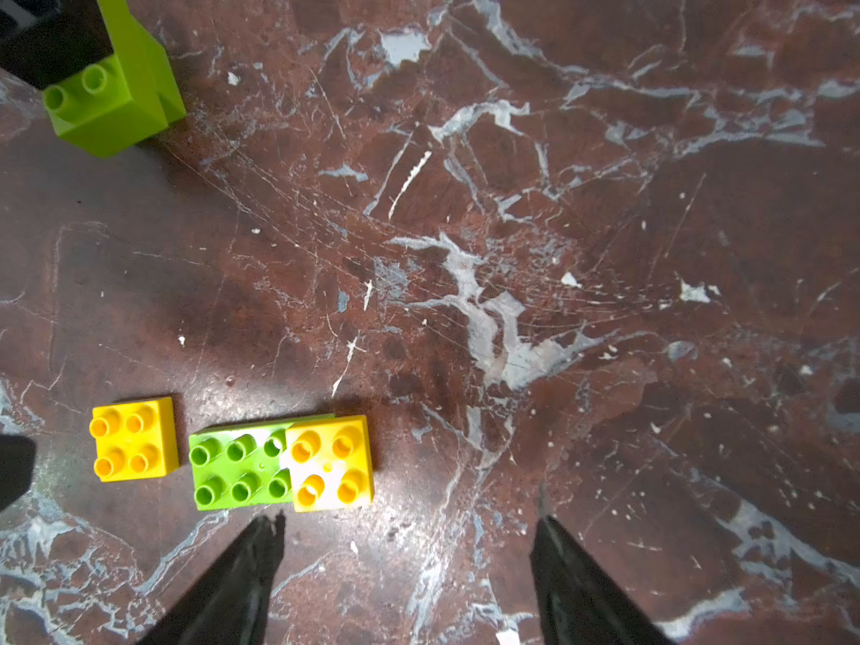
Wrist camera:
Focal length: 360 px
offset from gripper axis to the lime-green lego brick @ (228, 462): left by 0.075 m / down by 0.031 m
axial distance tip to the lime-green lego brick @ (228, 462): 0.051 m
